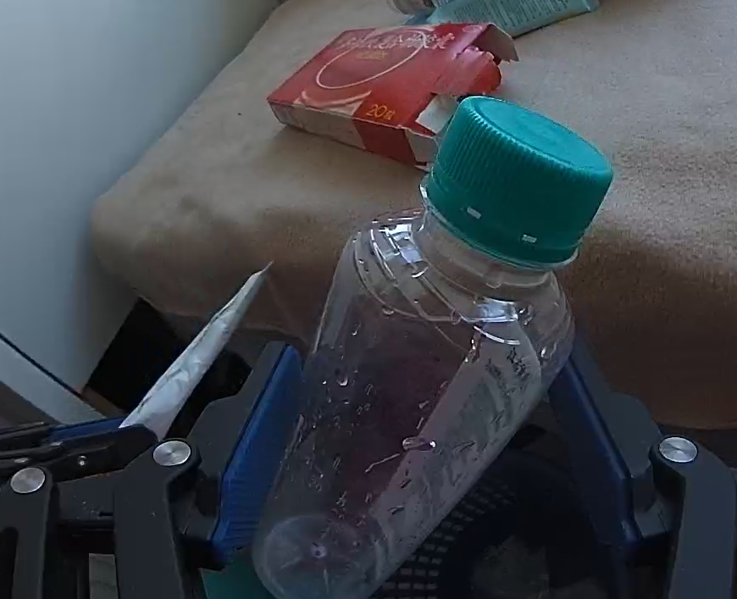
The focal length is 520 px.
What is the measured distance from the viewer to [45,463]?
0.184m

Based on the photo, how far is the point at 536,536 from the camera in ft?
1.851

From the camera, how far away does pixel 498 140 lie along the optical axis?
7.7 cm

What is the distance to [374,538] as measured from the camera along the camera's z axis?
0.110m

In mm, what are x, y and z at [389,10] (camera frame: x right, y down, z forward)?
(14, -242, 392)

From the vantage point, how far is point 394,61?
243mm

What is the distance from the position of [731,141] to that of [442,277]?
13.8 centimetres

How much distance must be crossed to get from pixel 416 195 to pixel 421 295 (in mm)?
133

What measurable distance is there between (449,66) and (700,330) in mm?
155

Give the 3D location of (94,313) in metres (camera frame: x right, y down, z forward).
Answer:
(-0.328, 0.027, 0.564)

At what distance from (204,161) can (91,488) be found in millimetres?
344

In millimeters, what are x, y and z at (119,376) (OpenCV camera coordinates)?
(-341, 115, 653)

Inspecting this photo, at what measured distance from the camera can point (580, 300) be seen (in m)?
0.169

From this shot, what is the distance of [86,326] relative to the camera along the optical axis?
55.9 cm

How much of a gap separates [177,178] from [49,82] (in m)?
0.255

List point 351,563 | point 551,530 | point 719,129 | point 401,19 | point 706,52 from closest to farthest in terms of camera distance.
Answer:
1. point 351,563
2. point 719,129
3. point 706,52
4. point 401,19
5. point 551,530

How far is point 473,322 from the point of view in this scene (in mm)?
89

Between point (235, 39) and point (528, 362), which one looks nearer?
point (528, 362)

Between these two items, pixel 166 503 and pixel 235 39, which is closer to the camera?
pixel 166 503

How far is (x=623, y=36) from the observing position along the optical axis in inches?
8.46

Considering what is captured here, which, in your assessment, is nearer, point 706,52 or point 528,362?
point 528,362

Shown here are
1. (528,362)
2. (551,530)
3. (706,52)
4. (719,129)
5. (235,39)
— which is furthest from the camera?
(235,39)

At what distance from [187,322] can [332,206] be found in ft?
1.113
